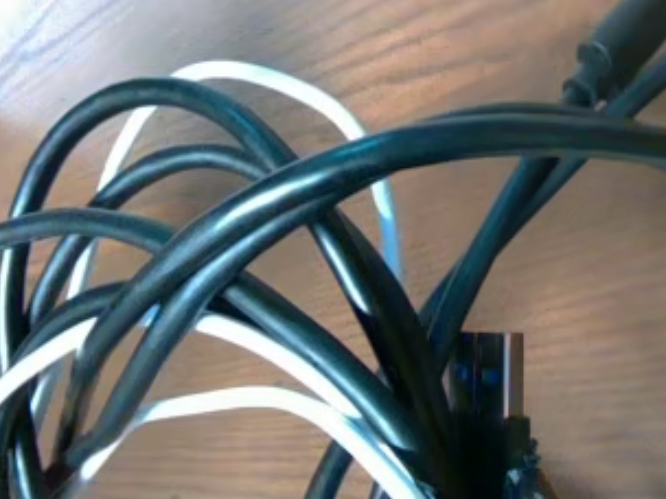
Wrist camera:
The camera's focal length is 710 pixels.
Query: What distance separates the spot at pixel column 437, row 27 from the camera? Measure in cm.
Result: 28.5
Query: Camera distance of the spot at pixel column 255, row 241? Measure in cm.
Result: 9.4
Query: Is the spot at pixel column 382, row 5 more remote from the camera than the spot at pixel column 408, row 484?
Result: Yep
Query: Where along the depth axis is the spot at pixel column 187, row 465, counting from the camera? Measure in cm.
Result: 32.9
Query: What's the 3D distance the spot at pixel column 281, row 327 to the spot at pixel column 255, row 241? Measure in cm.
Result: 1.3
Query: Which is nearest the camera out of the spot at pixel column 281, row 327 and the spot at pixel column 145, row 64?
Result: spot at pixel column 281, row 327
